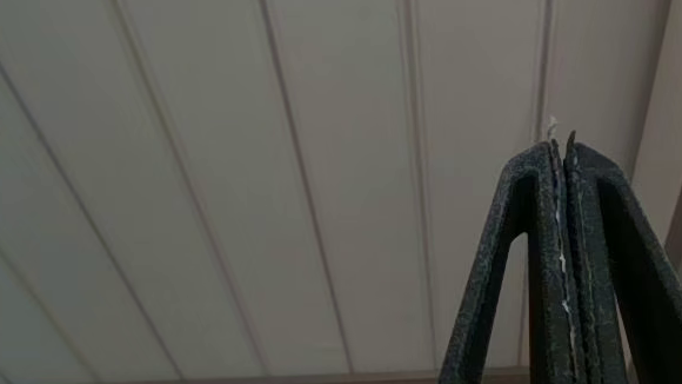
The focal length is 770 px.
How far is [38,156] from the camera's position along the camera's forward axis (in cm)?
89.7

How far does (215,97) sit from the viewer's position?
31.50 inches

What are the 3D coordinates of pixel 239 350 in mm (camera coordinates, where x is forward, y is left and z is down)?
(1164, 144, 232)

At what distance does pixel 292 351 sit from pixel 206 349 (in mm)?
124

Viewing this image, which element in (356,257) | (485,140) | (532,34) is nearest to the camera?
(532,34)

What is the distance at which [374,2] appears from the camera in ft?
2.28

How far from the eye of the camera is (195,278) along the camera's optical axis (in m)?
1.04

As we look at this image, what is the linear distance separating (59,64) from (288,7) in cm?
23.7

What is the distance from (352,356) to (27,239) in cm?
45.4

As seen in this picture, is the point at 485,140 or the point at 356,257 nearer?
the point at 485,140

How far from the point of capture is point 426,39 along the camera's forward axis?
2.347ft

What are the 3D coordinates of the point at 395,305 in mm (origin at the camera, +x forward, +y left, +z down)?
(1048, -75, 156)

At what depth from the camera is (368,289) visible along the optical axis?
1024 millimetres

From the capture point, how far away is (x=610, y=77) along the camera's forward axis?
71.9 cm

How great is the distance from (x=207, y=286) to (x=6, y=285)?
259 millimetres

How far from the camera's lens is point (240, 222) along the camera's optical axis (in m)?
0.94

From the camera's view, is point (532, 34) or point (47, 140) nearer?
point (532, 34)

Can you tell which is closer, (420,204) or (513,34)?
(513,34)

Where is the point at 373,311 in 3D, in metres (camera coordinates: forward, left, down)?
(1.062, -0.045, 0.165)

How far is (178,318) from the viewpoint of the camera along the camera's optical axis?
3.643 ft

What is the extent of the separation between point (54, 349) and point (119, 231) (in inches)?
12.81

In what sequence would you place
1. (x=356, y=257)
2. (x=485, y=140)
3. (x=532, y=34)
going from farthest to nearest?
(x=356, y=257) > (x=485, y=140) > (x=532, y=34)

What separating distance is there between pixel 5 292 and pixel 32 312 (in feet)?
0.16
